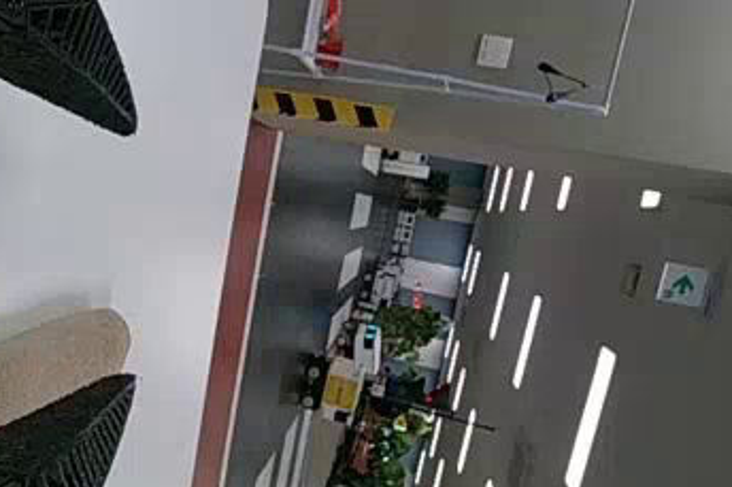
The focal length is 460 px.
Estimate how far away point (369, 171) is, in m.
7.397
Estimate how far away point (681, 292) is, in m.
2.596
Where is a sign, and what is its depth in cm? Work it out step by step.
Location: (686, 279)
Opposite edges: (679, 305), (687, 267)
Size in the image = √((687 − 679)² + (305 − 267)²) = 39 px
True size ≈ 21.8 cm
Depth = focal length × true size / size in the image = 460 × 21.8 / 39 = 257.1 cm
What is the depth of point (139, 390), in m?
0.443
